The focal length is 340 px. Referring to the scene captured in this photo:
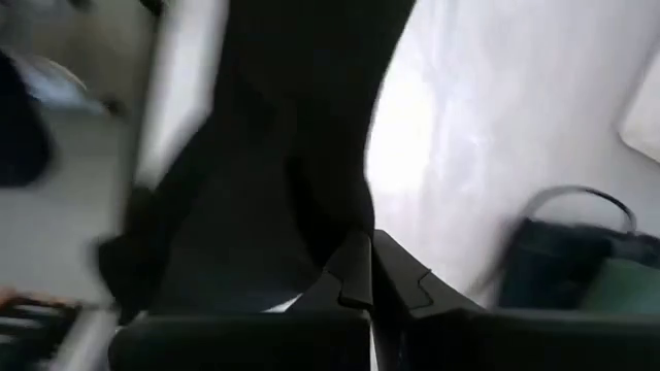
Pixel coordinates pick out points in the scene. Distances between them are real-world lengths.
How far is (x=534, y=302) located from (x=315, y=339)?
383 mm

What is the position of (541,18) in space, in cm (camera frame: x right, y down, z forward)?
(26.1, -20.7, 40.4)

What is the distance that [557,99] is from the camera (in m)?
0.405

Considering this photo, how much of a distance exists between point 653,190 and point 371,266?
1.738 feet

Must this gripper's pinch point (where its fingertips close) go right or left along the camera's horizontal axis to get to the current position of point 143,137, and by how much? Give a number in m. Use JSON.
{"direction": "left", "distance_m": 0.198}

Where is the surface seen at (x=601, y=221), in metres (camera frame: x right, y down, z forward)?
(0.341, 0.043, 0.412)

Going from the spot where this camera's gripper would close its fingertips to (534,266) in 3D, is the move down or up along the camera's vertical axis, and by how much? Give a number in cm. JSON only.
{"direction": "down", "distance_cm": 6.4}

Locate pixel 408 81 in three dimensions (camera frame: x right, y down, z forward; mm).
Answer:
(91, -120, 381)

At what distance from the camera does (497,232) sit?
392mm

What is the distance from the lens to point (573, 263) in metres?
0.326

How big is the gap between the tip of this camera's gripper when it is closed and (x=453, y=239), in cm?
31.1

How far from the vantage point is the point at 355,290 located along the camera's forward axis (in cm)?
6.6

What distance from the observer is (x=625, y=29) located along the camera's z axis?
41.9 cm

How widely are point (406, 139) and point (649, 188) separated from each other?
32.8cm

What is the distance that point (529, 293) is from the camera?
34.0 cm

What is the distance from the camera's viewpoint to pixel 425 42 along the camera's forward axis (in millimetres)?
384

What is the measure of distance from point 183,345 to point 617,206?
1.762 ft

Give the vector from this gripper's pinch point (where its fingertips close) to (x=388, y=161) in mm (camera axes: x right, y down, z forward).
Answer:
(56, -47, 268)

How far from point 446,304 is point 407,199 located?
0.327m

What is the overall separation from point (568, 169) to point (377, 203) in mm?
245

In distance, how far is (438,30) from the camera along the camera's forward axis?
386mm

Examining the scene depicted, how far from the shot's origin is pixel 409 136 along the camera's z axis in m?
0.381
